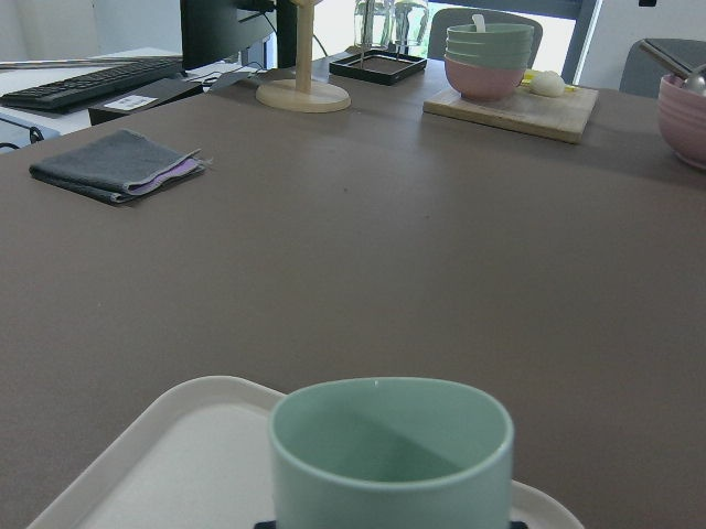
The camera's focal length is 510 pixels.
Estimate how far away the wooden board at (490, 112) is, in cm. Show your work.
Physical span ≈ 26.0 cm
Edges: (425, 110), (589, 116)
Span in the image = sqrt((589 - 425)^2 + (116 - 110)^2) = 164 px
Distance from the camera = focal length * physical span / span in the image = 510 * 26.0 / 164 = 80.9 cm
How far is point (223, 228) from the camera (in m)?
0.444
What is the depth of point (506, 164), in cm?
63.7
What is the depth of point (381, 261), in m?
0.420
